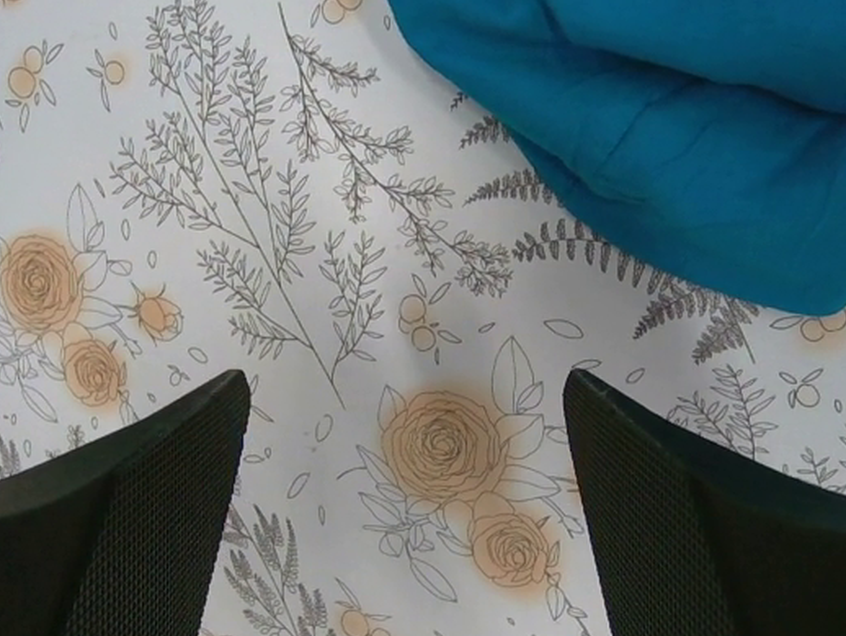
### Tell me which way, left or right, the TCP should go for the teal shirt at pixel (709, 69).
Right

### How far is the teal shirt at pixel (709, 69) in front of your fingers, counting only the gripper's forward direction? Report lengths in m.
0.053 metres

